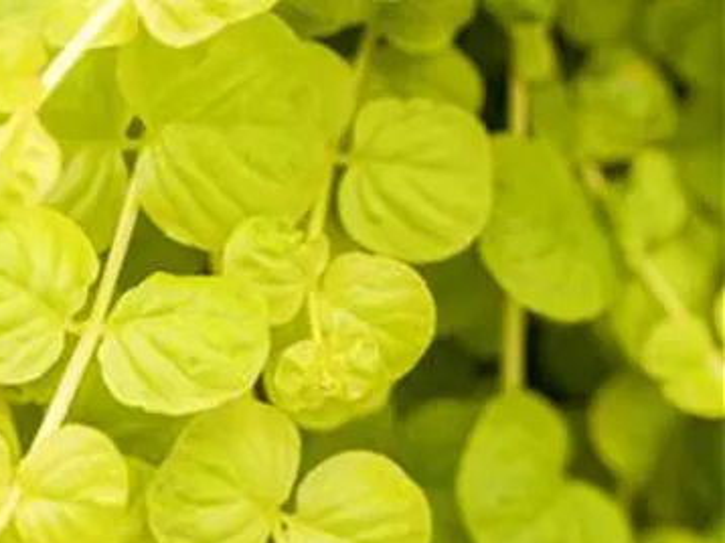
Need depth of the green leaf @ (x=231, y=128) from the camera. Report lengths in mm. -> 436 mm
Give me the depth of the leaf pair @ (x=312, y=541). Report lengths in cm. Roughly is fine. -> 43 cm
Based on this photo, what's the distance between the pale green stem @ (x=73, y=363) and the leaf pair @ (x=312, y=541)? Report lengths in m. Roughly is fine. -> 0.04 m
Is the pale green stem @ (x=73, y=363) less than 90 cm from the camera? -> yes
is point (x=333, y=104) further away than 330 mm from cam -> yes
